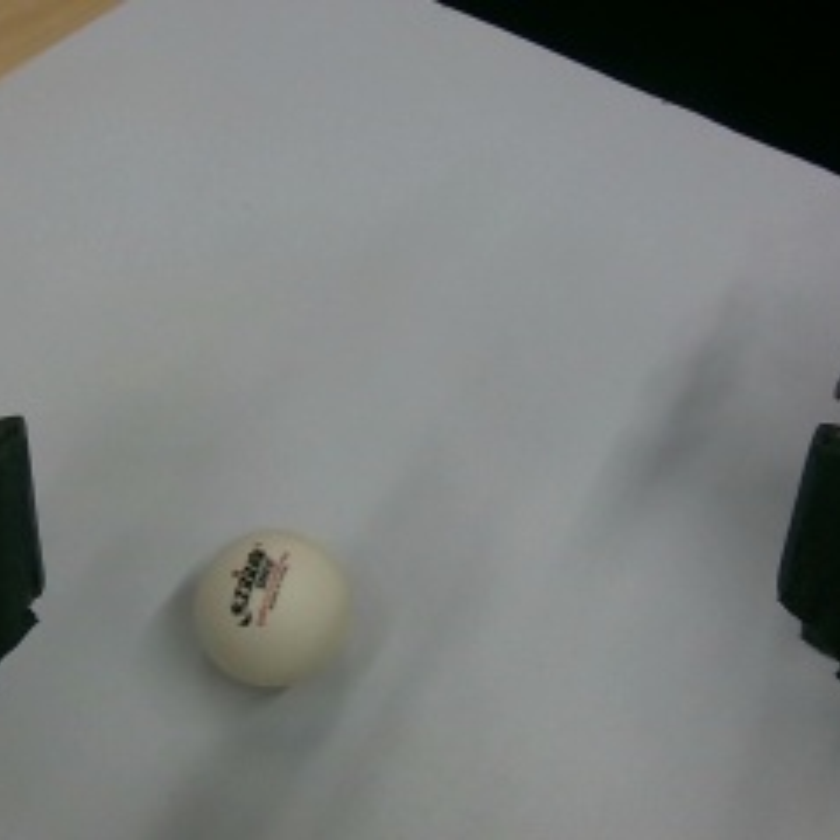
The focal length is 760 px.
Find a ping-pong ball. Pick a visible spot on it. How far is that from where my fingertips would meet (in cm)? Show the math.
Where the fingertips would meet: pixel (408, 464), depth ~ 11.2 cm
Ping-pong ball: pixel (274, 586), depth ~ 18.1 cm
Ahead = object depth - fingertip depth = 18.1 - 11.2 = 6.9 cm
Right of the fingertips ~ -2.5 cm
Down from the fingertips ~ 3.3 cm
Distance = sqrt(ahead**2 + right**2 + down**2) = sqrt(6.9**2 + (-2.5)**2 + 3.3**2) = 8.0 cm
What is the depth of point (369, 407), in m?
0.260
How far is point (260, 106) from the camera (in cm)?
34.0
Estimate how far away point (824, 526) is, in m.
0.083
